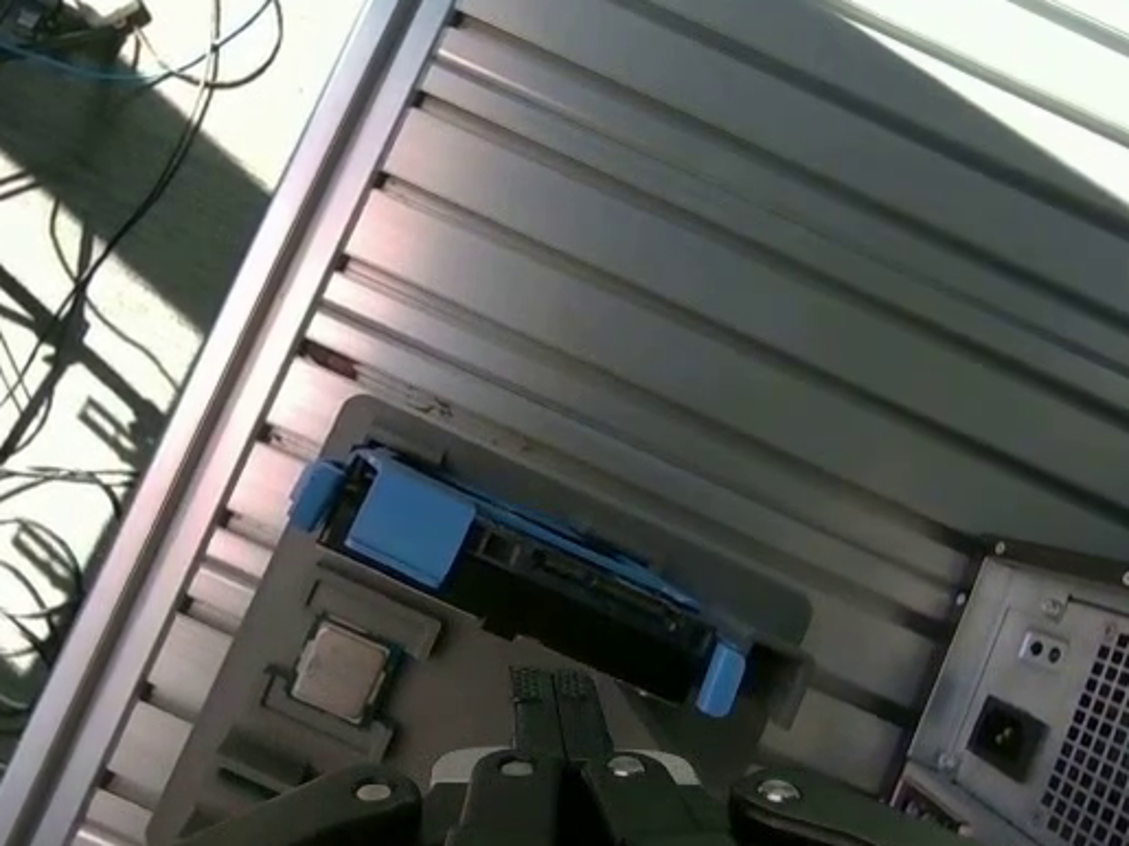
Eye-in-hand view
The disk: which way does the computer case at (1084, 717) have to move to get there, right or left? Return JSON.
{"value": "left"}

is the computer case at (1084, 717) left or right of the grey fixture plate at (511, 472) in this picture? Return JSON.
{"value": "right"}

Keeping the disk where it is, which way must the square processor chip be moved to reach it, right or left? Return JSON.
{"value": "right"}

Toward the square processor chip: does the disk go closer to the camera or farther from the camera? Return JSON.
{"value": "farther"}

Is the grey fixture plate at (511, 472) farther from or closer to the camera than the disk? State which. Return JSON.
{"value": "farther"}

